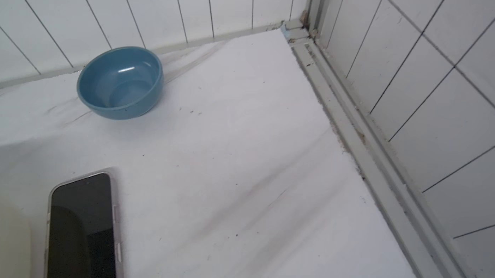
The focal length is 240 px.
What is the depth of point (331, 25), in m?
0.43
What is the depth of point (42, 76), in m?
0.41
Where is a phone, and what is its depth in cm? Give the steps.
Position in the image: (82, 253)
Opposite edges: (46, 249), (120, 252)
Size in the image = sqrt((120 - 46)**2 + (252 - 249)**2) = 74 px
Actual size ~ 8.0 cm
Depth = focal length * actual size / size in the image = 240 * 8.0 / 74 = 25.9 cm
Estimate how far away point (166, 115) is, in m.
0.35
